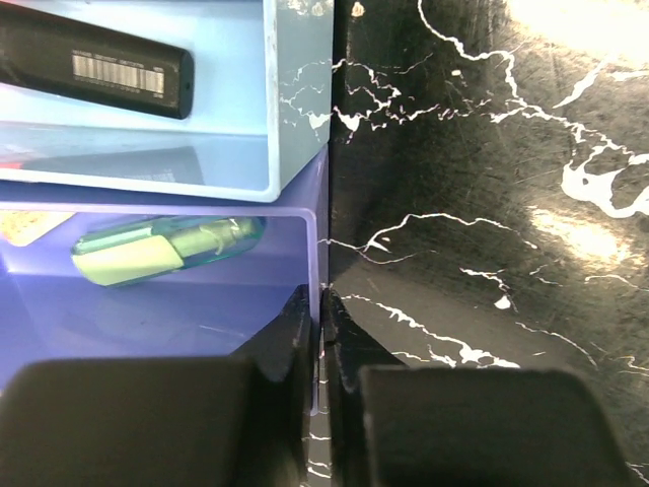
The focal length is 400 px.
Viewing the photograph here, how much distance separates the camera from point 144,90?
0.14 metres

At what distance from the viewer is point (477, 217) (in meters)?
0.15

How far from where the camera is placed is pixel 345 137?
155 mm

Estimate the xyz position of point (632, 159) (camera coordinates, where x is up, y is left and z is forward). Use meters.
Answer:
(0.029, -0.102, 0.130)

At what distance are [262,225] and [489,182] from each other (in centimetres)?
9.2

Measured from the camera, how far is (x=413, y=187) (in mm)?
155

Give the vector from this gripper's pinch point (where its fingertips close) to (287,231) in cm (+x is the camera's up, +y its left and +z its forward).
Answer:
(2.6, 1.5, 2.2)

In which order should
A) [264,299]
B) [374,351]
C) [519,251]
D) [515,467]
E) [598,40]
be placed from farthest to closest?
[264,299]
[519,251]
[598,40]
[374,351]
[515,467]

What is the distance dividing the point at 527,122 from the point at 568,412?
127 millimetres

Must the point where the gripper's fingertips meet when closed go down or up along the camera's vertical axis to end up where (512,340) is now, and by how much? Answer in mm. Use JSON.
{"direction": "down", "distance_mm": 21}

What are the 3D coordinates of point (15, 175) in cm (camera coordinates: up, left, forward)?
(1.8, 7.9, 9.9)

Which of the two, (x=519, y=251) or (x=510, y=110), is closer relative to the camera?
(x=510, y=110)

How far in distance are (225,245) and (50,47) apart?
3.62 inches

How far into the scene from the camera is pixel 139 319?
0.550 ft

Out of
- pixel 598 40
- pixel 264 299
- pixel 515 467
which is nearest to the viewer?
pixel 515 467

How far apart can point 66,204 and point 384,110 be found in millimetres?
107

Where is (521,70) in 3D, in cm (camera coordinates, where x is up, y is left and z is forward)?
(5.8, -6.4, 12.8)

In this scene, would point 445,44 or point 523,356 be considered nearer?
point 445,44

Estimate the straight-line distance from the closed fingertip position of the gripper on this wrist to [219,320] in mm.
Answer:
49

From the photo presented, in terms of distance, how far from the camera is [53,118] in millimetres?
167

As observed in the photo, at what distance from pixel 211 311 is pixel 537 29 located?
15.9 centimetres

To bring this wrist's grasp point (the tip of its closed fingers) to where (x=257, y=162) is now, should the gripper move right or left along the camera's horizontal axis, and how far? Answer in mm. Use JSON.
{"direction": "left", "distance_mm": 18}

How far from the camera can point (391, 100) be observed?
0.472 feet

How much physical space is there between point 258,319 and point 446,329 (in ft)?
0.28

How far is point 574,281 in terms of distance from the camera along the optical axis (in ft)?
0.50

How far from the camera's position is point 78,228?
0.18 m

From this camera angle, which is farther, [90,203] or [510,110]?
[510,110]
